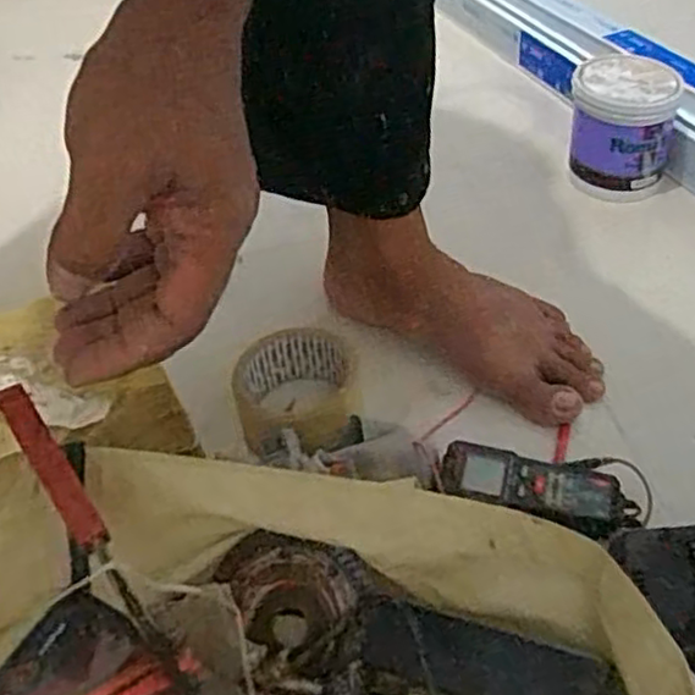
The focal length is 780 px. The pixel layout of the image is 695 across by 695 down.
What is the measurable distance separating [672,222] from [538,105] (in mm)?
255

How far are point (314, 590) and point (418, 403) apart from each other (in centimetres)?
21.4

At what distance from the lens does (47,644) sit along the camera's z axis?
40.4 centimetres

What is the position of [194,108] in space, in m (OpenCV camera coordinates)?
(-0.058, -0.092, 0.299)

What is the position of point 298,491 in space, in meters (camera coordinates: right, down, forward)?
(-0.022, 0.072, 0.433)

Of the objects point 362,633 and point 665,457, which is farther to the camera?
point 665,457

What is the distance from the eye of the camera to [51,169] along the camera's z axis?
1595 mm

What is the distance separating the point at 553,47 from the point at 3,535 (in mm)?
838

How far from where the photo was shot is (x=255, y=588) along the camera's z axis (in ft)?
1.537

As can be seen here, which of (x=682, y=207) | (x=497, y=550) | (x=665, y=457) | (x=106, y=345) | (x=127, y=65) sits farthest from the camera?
(x=682, y=207)

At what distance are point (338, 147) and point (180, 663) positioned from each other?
32.3 centimetres

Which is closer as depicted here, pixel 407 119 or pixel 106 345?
pixel 106 345

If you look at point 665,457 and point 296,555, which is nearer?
point 296,555

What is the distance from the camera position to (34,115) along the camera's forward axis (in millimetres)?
1587

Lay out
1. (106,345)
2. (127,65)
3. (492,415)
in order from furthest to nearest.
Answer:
1. (492,415)
2. (106,345)
3. (127,65)

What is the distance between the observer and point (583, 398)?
0.592m

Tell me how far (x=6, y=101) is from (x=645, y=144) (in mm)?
1299

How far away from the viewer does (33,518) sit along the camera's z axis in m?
0.471

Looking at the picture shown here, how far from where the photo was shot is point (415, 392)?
2.096 feet

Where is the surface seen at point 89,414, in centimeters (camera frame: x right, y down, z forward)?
(-14.6, 3.5, 49.8)

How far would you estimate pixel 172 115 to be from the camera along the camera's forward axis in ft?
0.966

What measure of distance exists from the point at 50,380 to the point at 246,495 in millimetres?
146

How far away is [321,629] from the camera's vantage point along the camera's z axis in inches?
17.65
